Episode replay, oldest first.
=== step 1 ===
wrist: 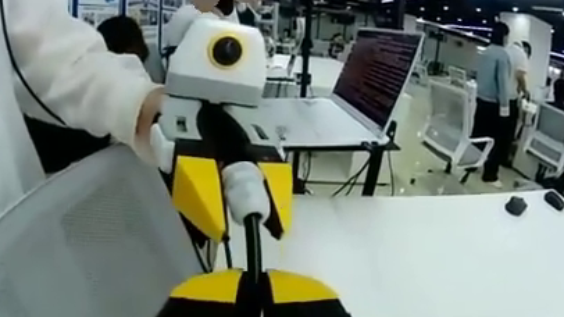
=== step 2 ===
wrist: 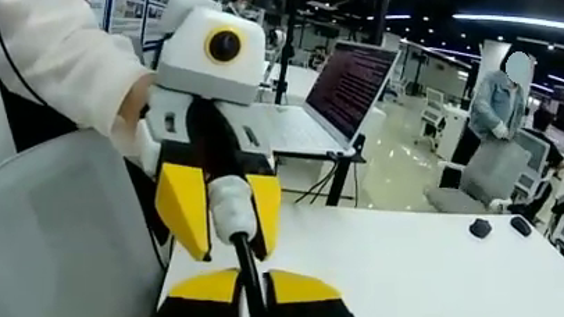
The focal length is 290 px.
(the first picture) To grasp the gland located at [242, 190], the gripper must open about 0.8 inches.
